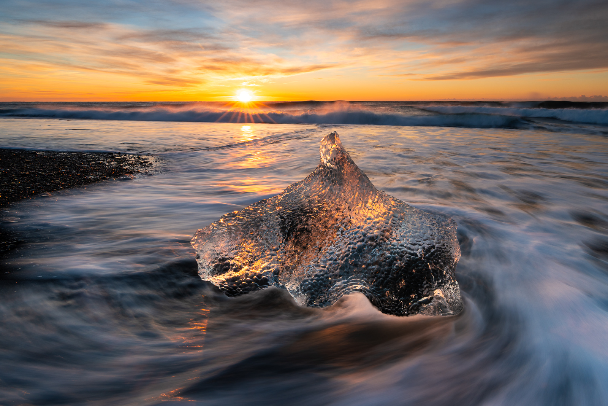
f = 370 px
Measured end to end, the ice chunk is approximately 85 cm.
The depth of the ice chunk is 117 cm.
